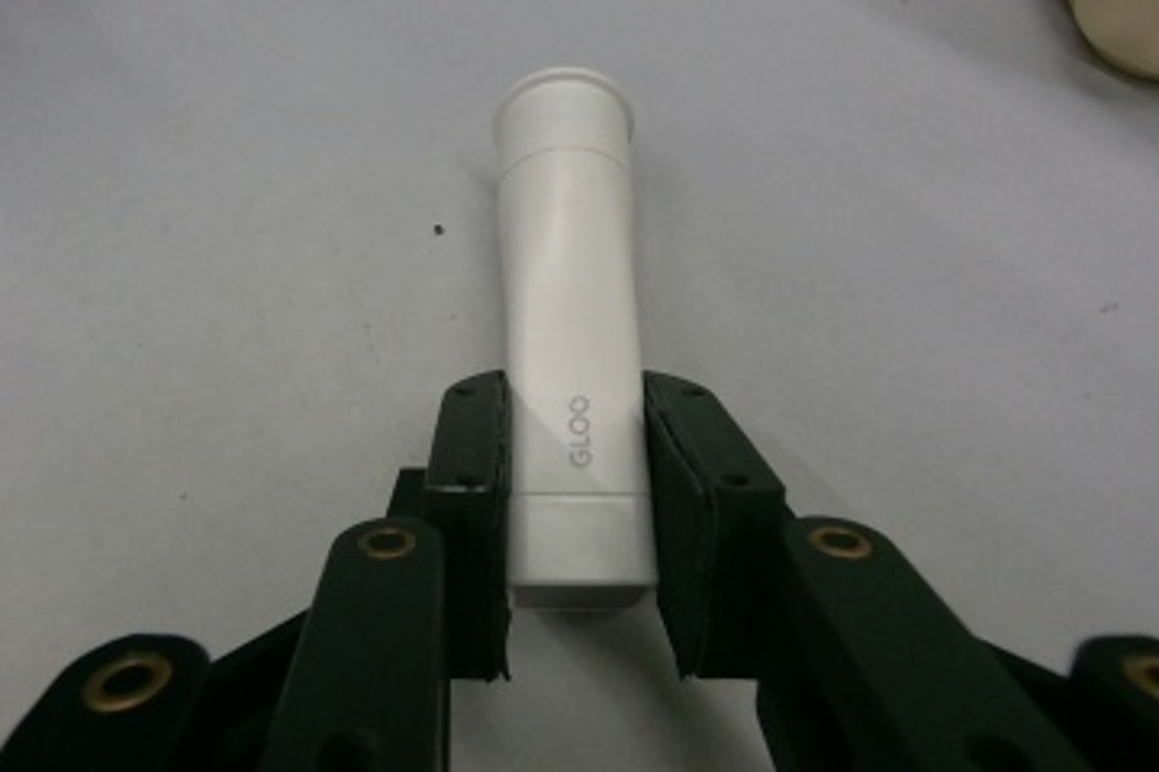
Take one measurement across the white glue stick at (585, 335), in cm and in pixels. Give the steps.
Actual size ≈ 1.7 cm
Endpoints: (506, 338), (638, 334)
Apparent size = sqrt((638 - 506)^2 + (338 - 334)^2) = 132 px
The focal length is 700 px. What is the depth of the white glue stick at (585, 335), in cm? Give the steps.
Distance from the camera = focal length * actual size / apparent size = 700 * 1.7 / 132 = 9.0 cm
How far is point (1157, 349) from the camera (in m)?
0.124
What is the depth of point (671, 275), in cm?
13.2
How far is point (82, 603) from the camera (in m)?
0.103
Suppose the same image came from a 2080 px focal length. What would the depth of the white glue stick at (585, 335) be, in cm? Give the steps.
Distance from the camera = focal length * actual size / apparent size = 2080 * 1.7 / 132 = 26.8 cm
